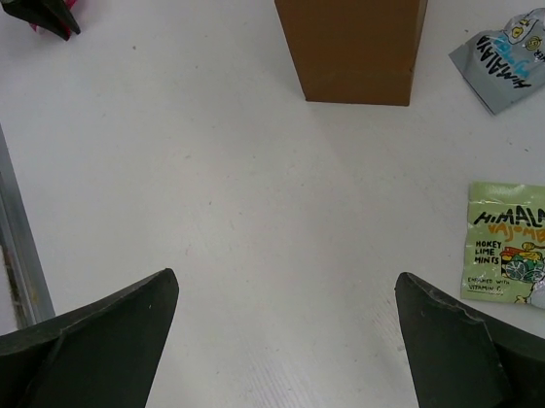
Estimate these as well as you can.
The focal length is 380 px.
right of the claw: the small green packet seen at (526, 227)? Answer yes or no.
Yes.
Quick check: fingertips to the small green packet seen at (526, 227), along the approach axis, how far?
130 mm.
